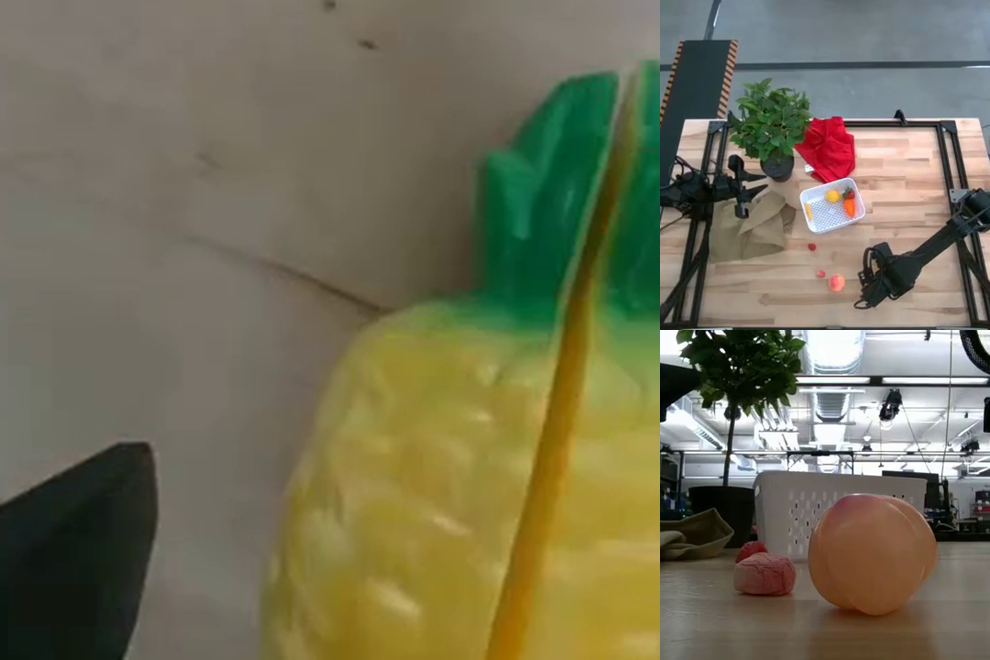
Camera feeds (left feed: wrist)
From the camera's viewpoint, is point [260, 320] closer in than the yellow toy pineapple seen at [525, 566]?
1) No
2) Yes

1)

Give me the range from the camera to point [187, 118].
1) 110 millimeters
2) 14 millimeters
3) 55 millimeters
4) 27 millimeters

1)

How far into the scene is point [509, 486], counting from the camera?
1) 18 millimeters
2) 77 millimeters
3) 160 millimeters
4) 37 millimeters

2)

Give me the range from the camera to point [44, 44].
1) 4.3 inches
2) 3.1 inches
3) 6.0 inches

1)

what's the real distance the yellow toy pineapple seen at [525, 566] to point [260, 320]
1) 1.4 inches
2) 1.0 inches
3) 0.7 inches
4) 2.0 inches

4)

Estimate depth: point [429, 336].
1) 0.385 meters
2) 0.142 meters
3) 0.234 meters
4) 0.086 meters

4)

